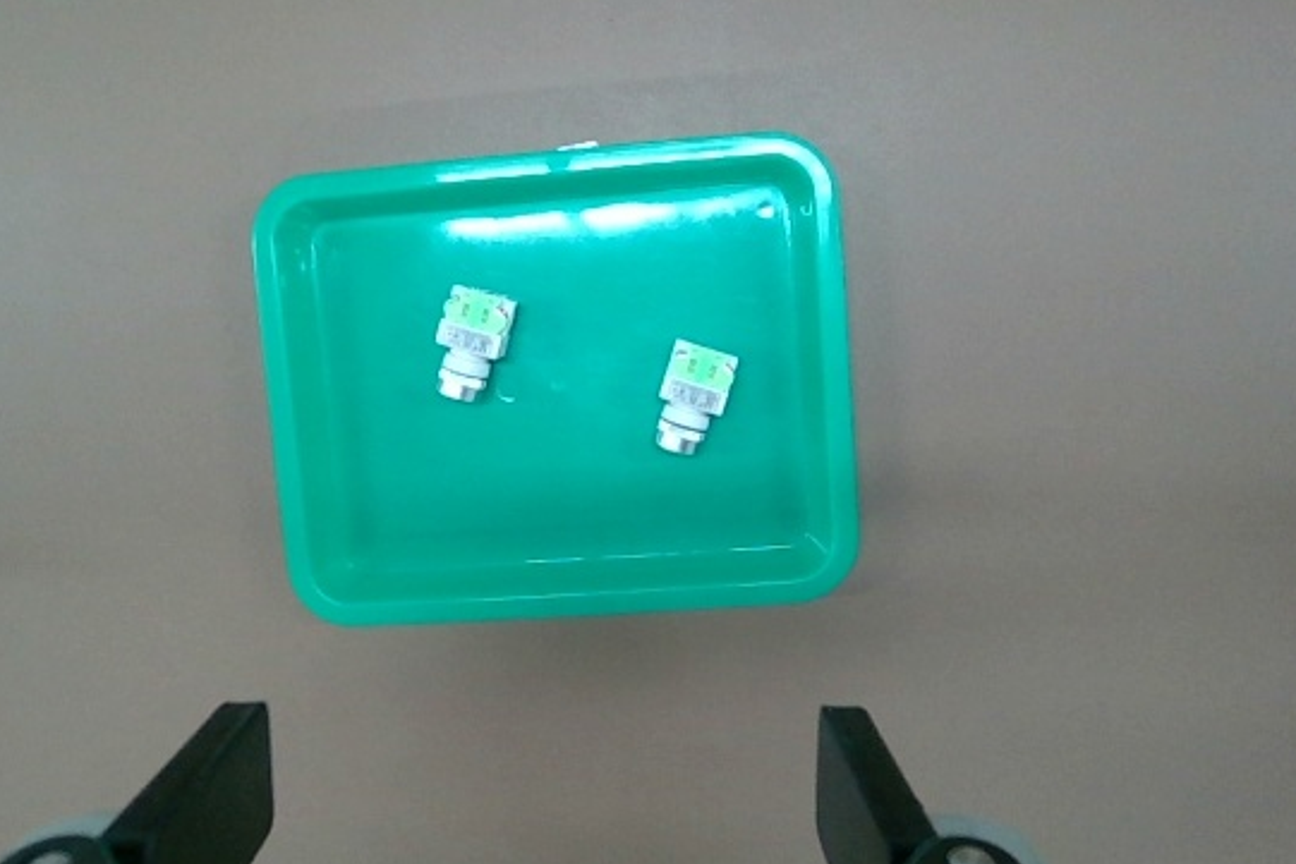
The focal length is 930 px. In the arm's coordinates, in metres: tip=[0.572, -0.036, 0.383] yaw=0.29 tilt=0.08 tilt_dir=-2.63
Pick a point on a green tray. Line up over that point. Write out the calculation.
Green tray: at (552, 537)
Spot straight below the gripper: (642, 411)
Offset right in the image ≈ -0.055 m
Offset up in the image ≈ -0.075 m
Image right, in the arm's axes = (cos(yaw), sin(yaw)) = (cos(0.29), sin(0.29)) = (0.958, 0.286)
Image up, in the arm's axes = (-sin(yaw), cos(yaw)) = (-0.286, 0.958)
Move = offset right × image right + offset up × image up = -0.055 × (0.958, 0.286) + (-0.075) × (-0.286, 0.958) = (-0.031, -0.088) m
New position = tip + move = (0.572, -0.036) + (-0.031, -0.088) = (0.541, -0.124) m
Distance to move = √((-0.031)² + (-0.088)²) = 0.093 m
Lined up already (within 0.02 m)? 0.093 ≥ 0.02, so no
